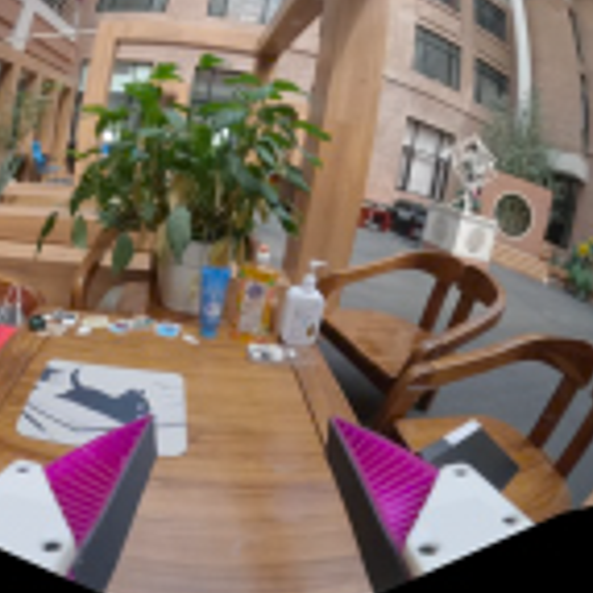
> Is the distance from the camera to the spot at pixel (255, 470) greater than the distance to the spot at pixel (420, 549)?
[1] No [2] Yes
2
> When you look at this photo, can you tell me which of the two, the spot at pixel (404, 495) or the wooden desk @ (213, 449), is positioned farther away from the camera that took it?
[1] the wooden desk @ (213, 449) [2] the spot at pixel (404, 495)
1
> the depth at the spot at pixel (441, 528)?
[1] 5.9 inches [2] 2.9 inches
2
